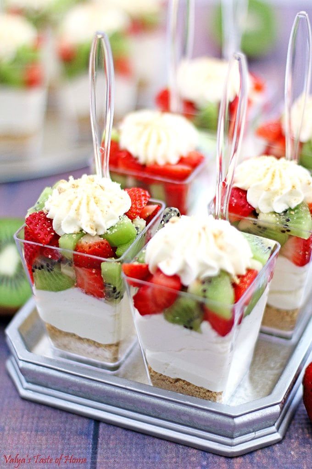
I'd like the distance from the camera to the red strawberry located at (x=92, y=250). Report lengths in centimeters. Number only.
33.5

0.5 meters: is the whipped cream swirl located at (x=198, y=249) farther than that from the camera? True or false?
false

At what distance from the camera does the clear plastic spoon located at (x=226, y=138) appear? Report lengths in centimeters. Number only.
37.1

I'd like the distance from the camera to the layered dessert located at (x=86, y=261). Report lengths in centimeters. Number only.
33.3

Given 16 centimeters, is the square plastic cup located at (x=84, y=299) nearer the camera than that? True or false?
false

